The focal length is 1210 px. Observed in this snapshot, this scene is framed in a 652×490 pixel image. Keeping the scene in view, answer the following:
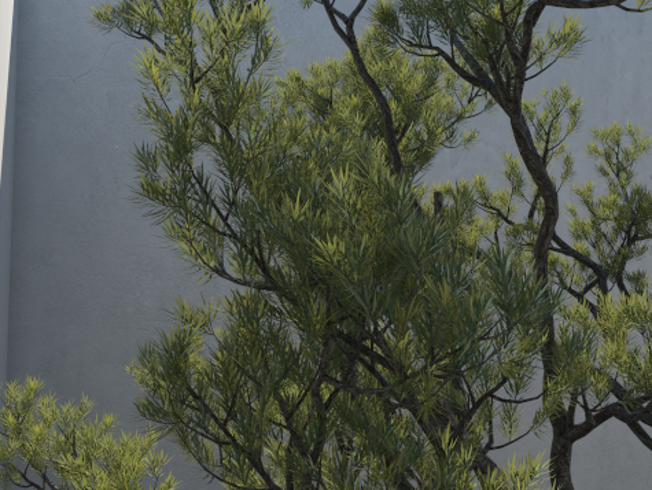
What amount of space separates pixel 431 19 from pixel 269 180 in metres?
0.55

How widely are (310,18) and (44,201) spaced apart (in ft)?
4.29

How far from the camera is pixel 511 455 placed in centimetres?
519

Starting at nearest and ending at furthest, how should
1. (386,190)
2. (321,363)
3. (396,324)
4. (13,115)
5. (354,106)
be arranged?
(396,324) → (386,190) → (321,363) → (354,106) → (13,115)

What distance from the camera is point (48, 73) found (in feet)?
15.7

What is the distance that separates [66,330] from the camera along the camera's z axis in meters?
4.77

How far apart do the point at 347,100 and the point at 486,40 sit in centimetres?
80

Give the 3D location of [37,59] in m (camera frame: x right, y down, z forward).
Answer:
(-1.12, -0.71, 4.78)

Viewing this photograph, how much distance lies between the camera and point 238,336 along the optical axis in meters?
1.09

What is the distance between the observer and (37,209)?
15.6 feet

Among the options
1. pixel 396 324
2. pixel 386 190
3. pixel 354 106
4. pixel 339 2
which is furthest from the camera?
pixel 339 2

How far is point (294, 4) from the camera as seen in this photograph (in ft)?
16.5

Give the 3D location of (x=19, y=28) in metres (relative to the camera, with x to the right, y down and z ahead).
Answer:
(-1.18, -0.83, 4.77)

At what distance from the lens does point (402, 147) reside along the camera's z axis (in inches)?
83.3

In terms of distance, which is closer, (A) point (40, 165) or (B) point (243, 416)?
(B) point (243, 416)

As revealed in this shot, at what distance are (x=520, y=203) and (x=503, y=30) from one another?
146 inches

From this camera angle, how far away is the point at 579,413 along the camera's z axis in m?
5.27

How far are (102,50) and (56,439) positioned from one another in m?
3.01

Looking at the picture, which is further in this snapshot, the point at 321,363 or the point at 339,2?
the point at 339,2

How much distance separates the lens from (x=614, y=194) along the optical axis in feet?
9.72

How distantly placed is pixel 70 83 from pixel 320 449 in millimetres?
3928

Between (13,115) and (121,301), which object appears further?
(121,301)

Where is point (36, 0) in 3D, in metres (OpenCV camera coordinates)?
(-1.12, -0.94, 4.79)
